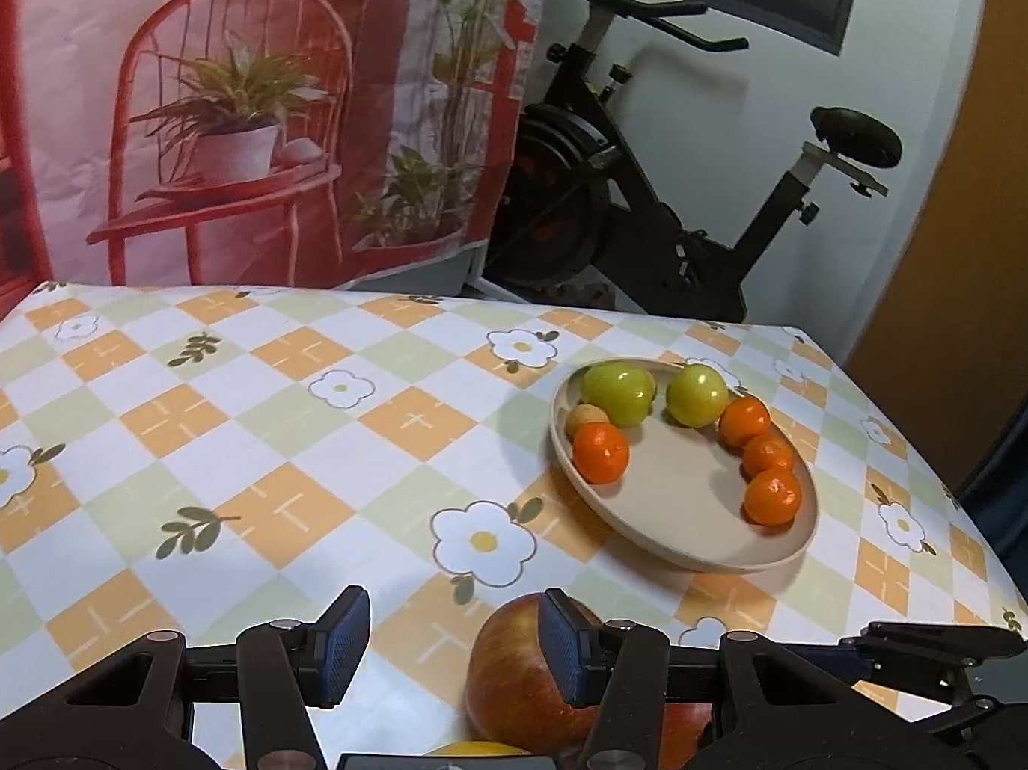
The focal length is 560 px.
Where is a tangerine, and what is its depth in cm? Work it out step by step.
Location: (597, 450)
Opposite edges: (600, 422), (600, 484)
Apparent size = 484 - 422 = 62 px
Real size: about 3.6 cm
Distance from the camera = focal length * real size / apparent size = 560 * 3.6 / 62 = 32.5 cm
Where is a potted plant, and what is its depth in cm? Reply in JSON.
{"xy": [231, 116], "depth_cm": 64.6}
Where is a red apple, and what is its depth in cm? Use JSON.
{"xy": [514, 703], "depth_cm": 18.2}
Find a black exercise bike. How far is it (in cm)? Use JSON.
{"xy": [560, 223], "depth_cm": 128.8}
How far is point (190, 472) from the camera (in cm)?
29.4
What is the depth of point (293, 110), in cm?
71.8
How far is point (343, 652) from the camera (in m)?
0.11
